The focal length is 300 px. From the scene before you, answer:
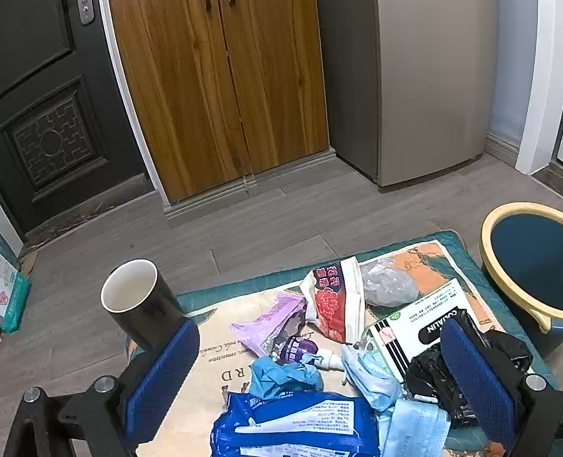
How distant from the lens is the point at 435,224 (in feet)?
2.588

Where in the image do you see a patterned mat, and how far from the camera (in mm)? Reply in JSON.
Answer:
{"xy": [441, 256], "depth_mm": 392}

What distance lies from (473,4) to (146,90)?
1.031m

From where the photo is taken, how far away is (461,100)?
32.20 inches

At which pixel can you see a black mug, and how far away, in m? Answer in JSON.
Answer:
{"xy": [143, 305], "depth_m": 0.290}

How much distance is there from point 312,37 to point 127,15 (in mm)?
557

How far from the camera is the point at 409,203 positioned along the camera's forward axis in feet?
2.894

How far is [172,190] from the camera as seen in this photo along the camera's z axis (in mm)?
922

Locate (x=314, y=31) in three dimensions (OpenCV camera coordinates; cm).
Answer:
(8.3, -61.3, 78.5)

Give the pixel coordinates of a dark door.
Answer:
[26, 66]

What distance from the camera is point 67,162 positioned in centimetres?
115.2

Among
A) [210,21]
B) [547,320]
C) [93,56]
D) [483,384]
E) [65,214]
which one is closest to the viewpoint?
[483,384]

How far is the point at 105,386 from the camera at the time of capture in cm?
6.5

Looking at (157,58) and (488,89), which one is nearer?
(157,58)

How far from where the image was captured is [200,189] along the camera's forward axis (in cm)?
96.3

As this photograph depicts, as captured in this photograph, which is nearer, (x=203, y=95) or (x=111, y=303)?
(x=111, y=303)

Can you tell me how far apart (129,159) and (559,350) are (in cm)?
169.2

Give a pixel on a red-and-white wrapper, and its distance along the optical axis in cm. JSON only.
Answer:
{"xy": [336, 300], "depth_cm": 33.7}

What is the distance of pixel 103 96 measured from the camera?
1072mm

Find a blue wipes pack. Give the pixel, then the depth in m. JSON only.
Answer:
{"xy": [295, 432], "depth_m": 0.232}

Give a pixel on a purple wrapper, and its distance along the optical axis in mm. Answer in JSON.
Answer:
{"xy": [270, 325], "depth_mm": 317}

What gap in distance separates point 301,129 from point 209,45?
1.364ft

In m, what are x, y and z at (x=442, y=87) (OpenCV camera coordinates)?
(0.484, -0.449, 0.765)
